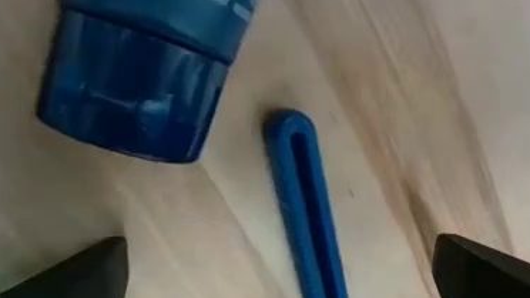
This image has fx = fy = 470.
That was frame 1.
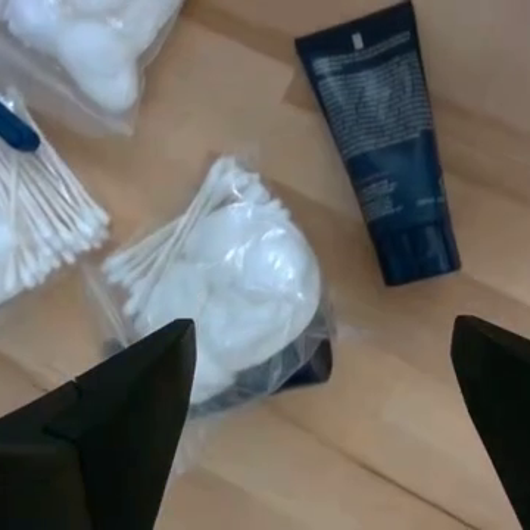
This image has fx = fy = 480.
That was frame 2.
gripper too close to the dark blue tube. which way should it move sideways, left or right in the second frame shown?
Left

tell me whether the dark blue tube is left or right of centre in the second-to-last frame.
Left

